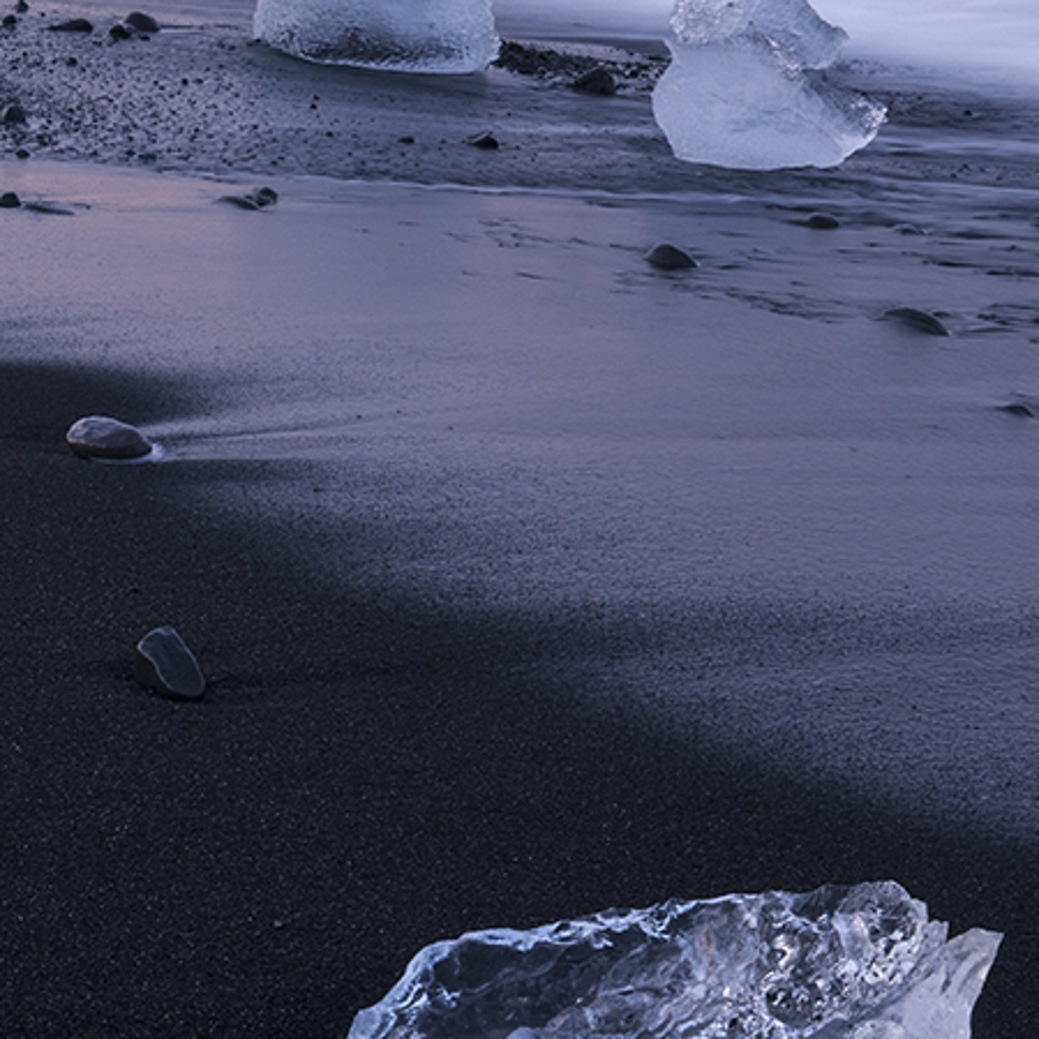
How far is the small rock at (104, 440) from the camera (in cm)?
328.5
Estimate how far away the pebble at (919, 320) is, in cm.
441.8
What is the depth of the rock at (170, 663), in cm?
243.0
